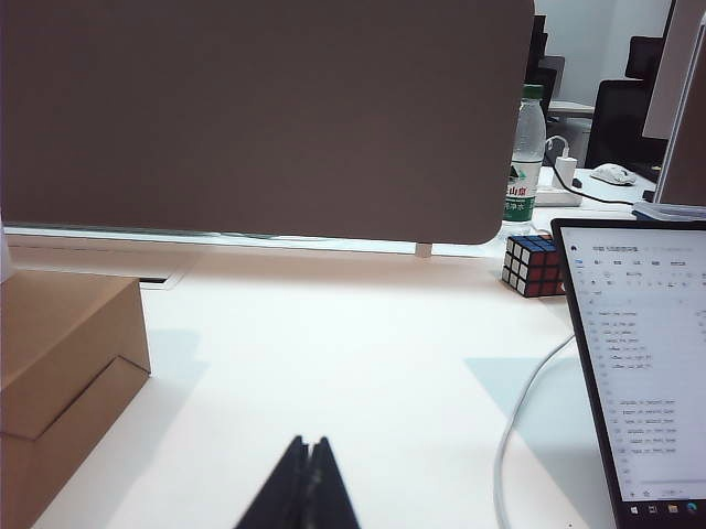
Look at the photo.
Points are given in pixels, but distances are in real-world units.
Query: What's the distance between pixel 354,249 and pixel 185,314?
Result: 28.5 cm.
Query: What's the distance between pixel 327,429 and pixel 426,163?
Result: 39.4 cm.
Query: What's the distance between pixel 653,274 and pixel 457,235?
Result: 35.4 cm.
